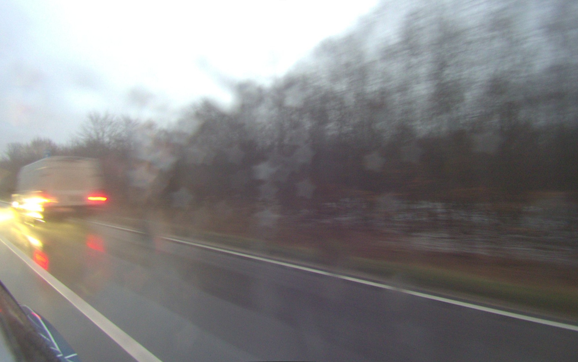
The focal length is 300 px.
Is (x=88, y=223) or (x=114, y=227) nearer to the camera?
(x=88, y=223)

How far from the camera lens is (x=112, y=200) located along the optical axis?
1068 cm

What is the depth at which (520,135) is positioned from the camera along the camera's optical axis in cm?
984

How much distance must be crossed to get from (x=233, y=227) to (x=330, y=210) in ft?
17.2

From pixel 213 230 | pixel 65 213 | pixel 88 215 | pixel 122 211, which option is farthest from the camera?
pixel 213 230

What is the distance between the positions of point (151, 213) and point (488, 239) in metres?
22.9

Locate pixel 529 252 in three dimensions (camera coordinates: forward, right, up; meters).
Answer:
(13.00, 10.58, -3.03)

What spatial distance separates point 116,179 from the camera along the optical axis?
10.8m

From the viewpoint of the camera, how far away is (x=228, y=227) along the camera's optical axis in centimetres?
1585

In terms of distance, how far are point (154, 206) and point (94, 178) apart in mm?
16639

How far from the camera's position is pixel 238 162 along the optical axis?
949 inches

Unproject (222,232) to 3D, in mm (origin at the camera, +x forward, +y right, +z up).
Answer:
(17159, -3514, -2909)

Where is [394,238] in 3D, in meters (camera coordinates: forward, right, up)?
(16.55, 6.08, -3.14)

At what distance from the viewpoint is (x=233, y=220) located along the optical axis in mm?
16170

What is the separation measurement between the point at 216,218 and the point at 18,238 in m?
9.28

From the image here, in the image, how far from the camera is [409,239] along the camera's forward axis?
16.3 metres

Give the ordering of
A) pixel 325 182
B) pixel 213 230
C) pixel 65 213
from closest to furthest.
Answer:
1. pixel 65 213
2. pixel 325 182
3. pixel 213 230

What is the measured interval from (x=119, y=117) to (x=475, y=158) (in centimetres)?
4302

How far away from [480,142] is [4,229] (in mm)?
16982

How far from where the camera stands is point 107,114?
39772 millimetres

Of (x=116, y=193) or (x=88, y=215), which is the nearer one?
(x=88, y=215)

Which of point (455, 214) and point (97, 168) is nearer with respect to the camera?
point (97, 168)

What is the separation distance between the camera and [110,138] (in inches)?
1469
